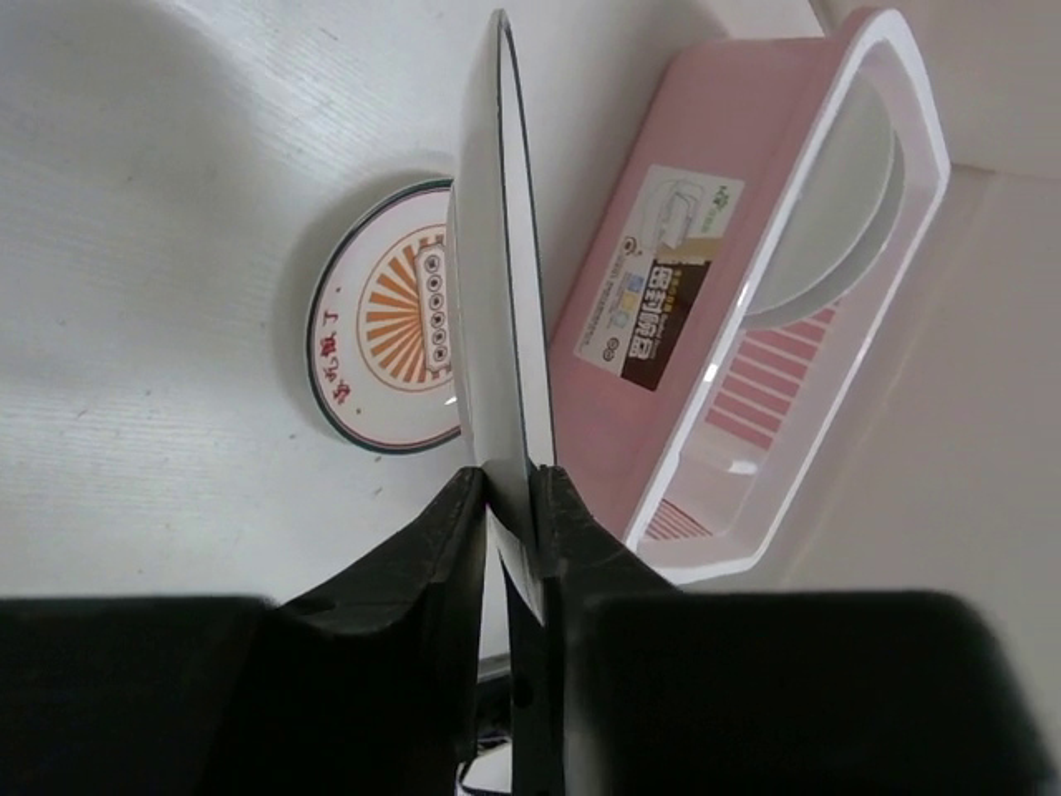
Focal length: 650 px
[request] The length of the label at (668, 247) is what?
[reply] 14.9 cm
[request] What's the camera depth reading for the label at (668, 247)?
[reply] 44.9 cm
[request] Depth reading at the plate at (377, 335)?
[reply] 39.5 cm
